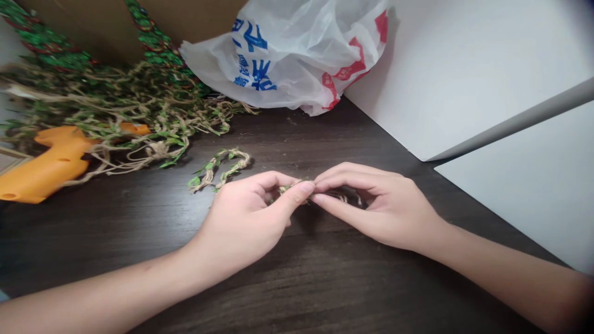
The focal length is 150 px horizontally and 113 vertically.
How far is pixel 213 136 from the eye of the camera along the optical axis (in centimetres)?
27.0

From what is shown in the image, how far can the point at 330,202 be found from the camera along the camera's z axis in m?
0.149

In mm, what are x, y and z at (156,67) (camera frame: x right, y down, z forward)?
(-247, -242, 269)

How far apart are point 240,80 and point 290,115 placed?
0.394ft

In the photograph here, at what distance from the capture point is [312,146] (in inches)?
10.53

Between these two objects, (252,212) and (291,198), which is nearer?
(252,212)

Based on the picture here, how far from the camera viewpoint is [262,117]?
1.028ft

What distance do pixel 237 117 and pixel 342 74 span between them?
0.220 m

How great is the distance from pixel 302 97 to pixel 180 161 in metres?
0.258

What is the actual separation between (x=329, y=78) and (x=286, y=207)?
12.59 inches

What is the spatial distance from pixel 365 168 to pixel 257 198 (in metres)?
0.116

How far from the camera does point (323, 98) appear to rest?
0.902 feet

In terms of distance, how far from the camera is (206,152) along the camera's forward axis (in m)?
0.245

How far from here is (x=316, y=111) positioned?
31.3 centimetres

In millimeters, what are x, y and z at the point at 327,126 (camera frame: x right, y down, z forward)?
(77, -116, 310)

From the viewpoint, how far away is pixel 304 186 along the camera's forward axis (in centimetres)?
14.6

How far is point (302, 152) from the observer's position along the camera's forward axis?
25.6 centimetres

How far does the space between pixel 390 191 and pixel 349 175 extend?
0.037 meters

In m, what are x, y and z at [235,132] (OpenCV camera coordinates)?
(-0.105, -0.088, 0.280)
